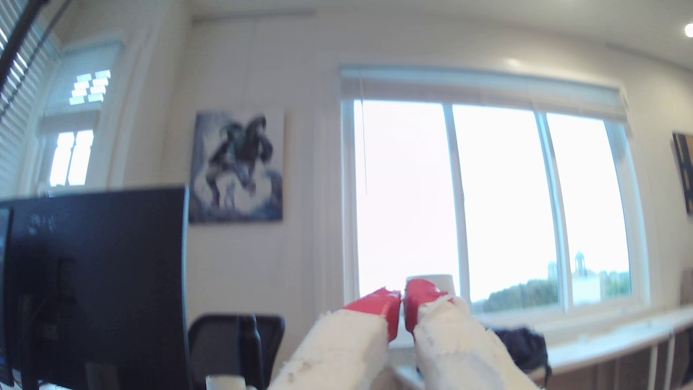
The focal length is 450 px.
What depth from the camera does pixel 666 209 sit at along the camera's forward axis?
5.561 feet

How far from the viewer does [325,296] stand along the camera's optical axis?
143.1cm

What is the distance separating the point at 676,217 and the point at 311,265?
69.65 inches

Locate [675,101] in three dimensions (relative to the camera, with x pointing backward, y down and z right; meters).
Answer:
(-1.851, -0.591, 1.781)

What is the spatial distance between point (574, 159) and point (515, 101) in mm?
376

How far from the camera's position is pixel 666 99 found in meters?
1.84

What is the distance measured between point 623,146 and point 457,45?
0.92 meters

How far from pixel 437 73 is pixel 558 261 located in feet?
2.98

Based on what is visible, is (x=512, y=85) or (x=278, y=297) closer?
(x=278, y=297)

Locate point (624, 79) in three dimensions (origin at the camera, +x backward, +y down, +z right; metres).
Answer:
(-1.831, -0.645, 1.346)

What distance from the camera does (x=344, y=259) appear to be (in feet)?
4.82

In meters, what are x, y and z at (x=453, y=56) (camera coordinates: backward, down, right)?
(-1.728, -0.611, 0.371)

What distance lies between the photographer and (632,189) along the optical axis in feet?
5.59

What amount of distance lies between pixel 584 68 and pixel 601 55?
0.620ft

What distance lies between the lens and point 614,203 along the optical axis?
1.75 m

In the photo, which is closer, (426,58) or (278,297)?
(278,297)

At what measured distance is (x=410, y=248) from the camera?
5.183 ft

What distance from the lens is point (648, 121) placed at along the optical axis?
1.79m

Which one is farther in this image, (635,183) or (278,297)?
(635,183)

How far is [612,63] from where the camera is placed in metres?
1.84

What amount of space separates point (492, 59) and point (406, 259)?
0.93 metres
